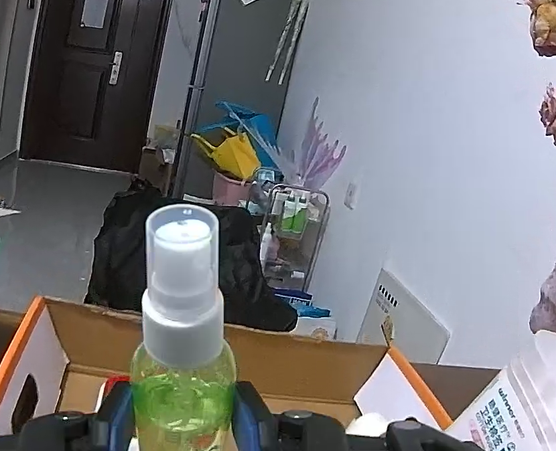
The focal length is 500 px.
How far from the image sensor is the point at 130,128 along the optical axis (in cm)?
445.6

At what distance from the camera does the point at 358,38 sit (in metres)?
2.040

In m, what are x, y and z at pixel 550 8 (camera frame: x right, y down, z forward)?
(0.201, -0.156, 0.296)

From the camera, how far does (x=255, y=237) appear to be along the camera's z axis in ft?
5.103

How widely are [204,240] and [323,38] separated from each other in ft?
8.511

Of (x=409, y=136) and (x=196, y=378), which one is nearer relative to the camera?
(x=196, y=378)

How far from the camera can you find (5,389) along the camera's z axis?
0.265m

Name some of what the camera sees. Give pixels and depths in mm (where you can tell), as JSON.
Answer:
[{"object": "upright green clear-plastic spray bottle", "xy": [183, 413]}, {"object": "open orange-edged cardboard box", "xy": [54, 353], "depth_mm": 373}]

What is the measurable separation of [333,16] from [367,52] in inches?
22.62

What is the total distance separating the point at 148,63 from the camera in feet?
14.205

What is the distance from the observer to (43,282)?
212.8cm

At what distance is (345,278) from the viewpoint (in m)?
1.828

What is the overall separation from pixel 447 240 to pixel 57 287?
1.683 m

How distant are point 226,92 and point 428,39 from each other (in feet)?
5.272

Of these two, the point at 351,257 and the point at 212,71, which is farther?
the point at 212,71

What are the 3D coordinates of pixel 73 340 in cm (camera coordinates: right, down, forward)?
(-17.5, 9.9, 39.9)

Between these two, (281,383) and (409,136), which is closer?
(281,383)

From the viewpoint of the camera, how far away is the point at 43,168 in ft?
13.217
